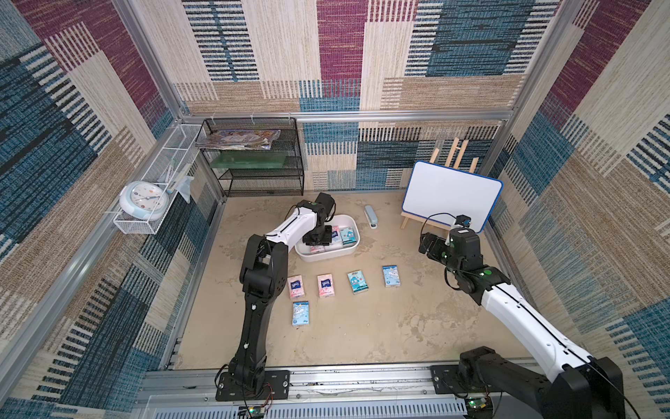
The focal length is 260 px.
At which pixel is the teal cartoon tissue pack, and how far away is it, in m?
(358, 283), 0.916 m
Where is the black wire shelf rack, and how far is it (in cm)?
(288, 181), 121.4 cm
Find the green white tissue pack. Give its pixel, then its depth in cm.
(348, 234), 104.2 cm
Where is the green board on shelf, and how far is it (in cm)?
(225, 159), 100.5 cm
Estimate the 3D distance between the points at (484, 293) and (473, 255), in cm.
9.3
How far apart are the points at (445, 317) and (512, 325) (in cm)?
38.6
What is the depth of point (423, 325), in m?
0.85
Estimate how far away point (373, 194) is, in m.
1.26
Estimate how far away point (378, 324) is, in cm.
85.8
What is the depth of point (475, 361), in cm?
64.6
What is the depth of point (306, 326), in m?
0.85
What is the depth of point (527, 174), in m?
0.93
